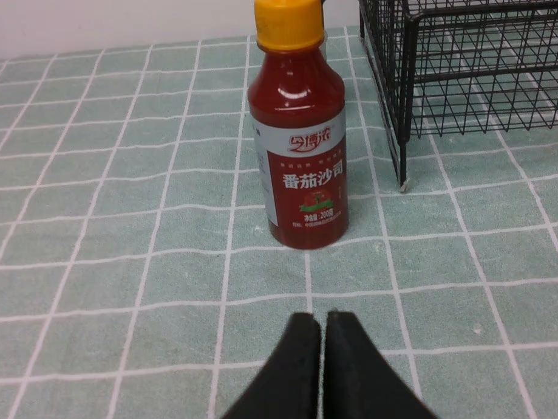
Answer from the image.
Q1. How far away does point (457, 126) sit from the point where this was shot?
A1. approximately 39.8 centimetres

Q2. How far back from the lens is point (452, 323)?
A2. approximately 27.2 centimetres

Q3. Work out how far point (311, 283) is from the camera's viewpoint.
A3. approximately 30.1 centimetres

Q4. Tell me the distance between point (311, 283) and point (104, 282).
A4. approximately 11.7 centimetres

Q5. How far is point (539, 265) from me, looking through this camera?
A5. approximately 29.5 centimetres

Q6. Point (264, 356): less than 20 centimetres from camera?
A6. no

